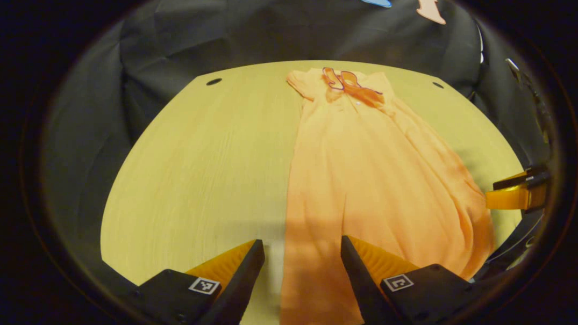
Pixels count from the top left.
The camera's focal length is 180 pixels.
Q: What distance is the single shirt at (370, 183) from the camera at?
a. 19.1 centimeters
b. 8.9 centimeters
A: a. 19.1 centimeters
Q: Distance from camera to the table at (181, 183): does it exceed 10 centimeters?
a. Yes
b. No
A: a. Yes
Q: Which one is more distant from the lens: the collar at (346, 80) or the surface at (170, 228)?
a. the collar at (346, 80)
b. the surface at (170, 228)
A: a. the collar at (346, 80)
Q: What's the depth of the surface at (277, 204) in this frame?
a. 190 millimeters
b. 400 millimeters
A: a. 190 millimeters
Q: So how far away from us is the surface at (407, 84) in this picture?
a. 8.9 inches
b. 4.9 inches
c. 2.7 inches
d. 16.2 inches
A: d. 16.2 inches
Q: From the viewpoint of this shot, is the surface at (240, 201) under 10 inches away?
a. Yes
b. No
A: a. Yes
